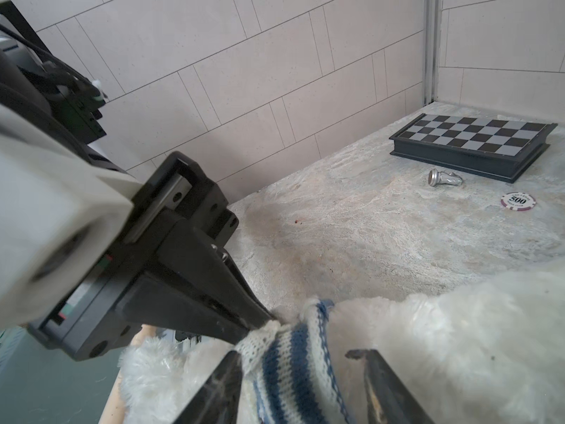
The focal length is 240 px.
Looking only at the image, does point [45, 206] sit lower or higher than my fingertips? higher
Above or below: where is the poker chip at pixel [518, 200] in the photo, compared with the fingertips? above
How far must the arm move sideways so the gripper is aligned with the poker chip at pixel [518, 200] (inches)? right by 13 inches
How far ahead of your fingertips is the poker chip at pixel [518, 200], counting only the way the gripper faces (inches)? 11 inches
